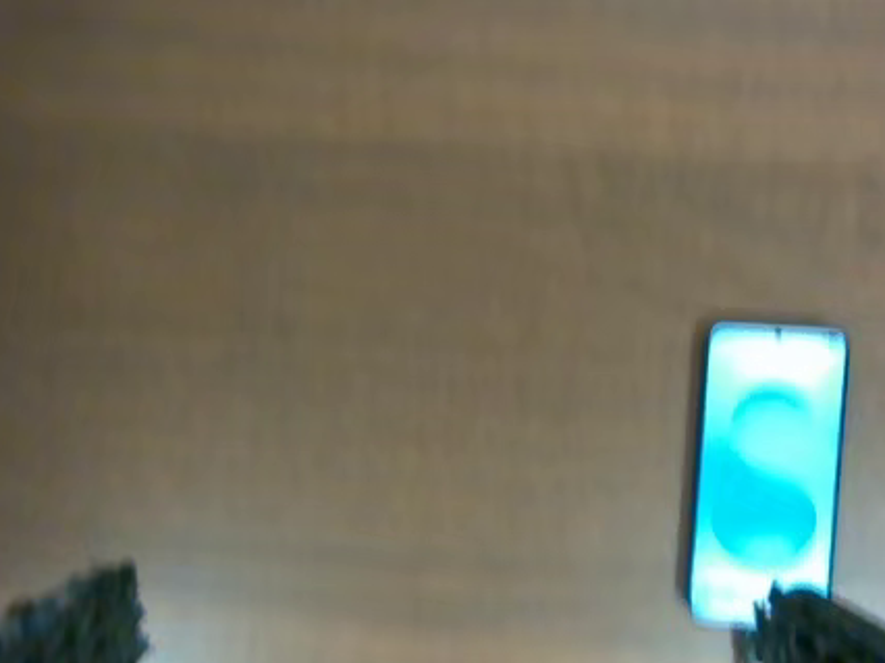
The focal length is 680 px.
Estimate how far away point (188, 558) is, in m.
0.387
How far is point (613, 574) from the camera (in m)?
0.376
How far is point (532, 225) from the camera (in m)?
0.375
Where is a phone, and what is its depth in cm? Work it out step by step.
Position in the image: (775, 364)
Edge pixels: (759, 602), (777, 324)
Span in pixels = sqrt((777 - 759)^2 + (602 - 324)^2) = 279 px
Real span: about 15.1 cm
Depth = focal length * real span / span in pixels = 680 * 15.1 / 279 = 36.8 cm
